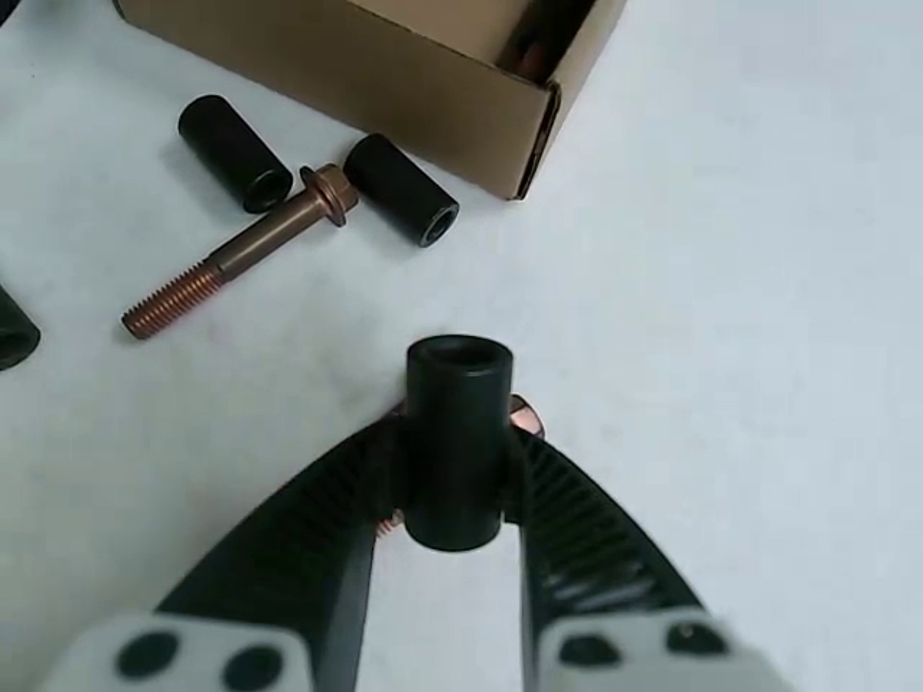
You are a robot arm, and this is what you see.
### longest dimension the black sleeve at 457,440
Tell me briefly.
0.04 m or so.

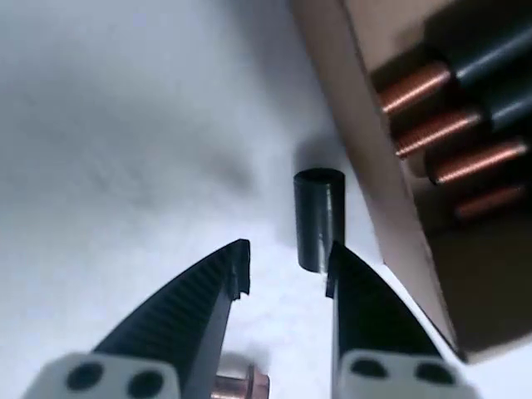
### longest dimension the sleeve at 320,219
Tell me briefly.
0.04 m or so.

